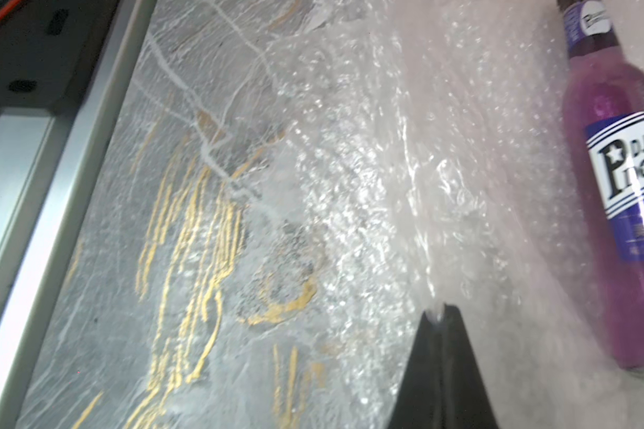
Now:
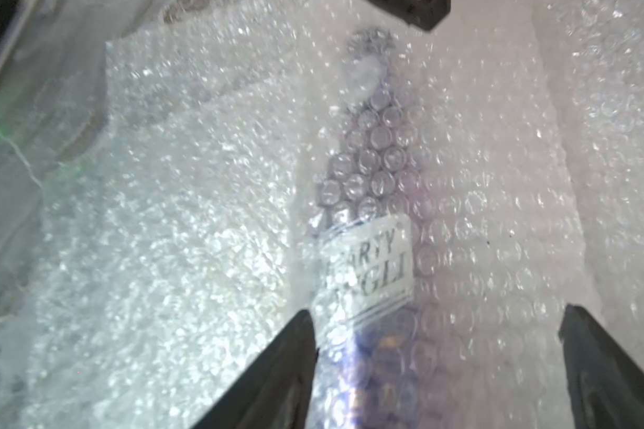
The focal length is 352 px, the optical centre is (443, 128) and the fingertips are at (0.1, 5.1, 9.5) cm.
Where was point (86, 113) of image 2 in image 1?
out of view
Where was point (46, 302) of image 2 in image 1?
[302, 160]
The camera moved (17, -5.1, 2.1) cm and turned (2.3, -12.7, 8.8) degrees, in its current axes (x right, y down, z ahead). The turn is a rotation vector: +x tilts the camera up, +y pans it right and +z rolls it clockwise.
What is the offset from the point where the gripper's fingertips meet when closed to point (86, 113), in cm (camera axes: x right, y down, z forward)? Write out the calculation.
Match in image 1: out of view, so can't triangulate
Depth by eye ≈ 22.3 cm
Right of the camera = (x − centre x) × depth ÷ focal length = (86 − 443) × 22.3 ÷ 352 = -22.6 cm
Down from the camera = (y − centre y) × depth ÷ focal length = (113 − 128) × 22.3 ÷ 352 = -1.0 cm
Offset = (right, down, depth) − fingertips = (-22.6, -1.0, 22.3) − (0.1, 5.1, 9.5) = (-22.7, -6.1, 12.8) cm
Between the fingers? no
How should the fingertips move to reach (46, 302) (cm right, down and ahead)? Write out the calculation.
Match in image 1: (302, 160)
Lens distortion: small
Corrected for the turn = (302, 160) rotated by (-2.3, 12.7, -8.8) degrees = (393, 186)
Parallax in x = 393 − 46 = 347 px
Pixels from centre = 393 − 443 = -50 px
Depth = (focal length × move right − pixels from centre × move ahead) ÷ parallax = (352 × 17 − (-50) × 2.1) ÷ 347 = (5984 − (-105)) ÷ 347 = 6089 ÷ 347 = 17.5 cm
Right of the camera ≈ -19.8 cm
Down from the camera ≈ 8.1 cm
Offset = (right, down, depth) − fingertips = (-19.8, 8.1, 17.5) − (0.1, 5.1, 9.5) = (-19.9, 3.0, 8.0) cm
Between the fingers? no
